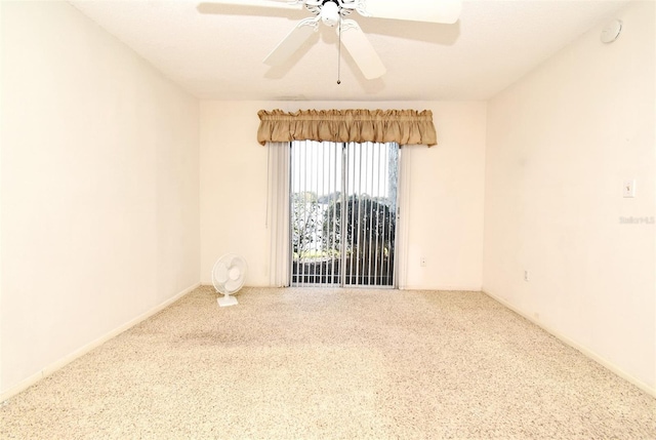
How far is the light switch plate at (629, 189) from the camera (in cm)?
174.7
